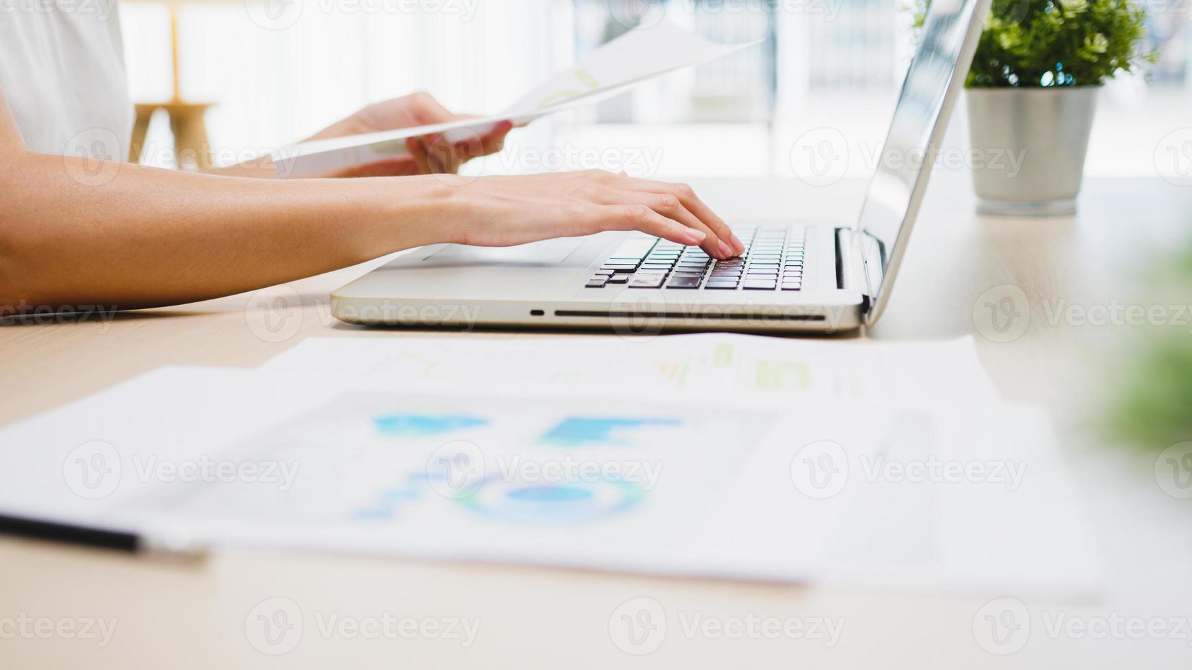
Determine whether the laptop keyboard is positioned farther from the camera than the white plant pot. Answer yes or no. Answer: No.
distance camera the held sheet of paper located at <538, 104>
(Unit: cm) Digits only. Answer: 79
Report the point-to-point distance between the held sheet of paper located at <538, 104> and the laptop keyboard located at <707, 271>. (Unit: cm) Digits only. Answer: 18
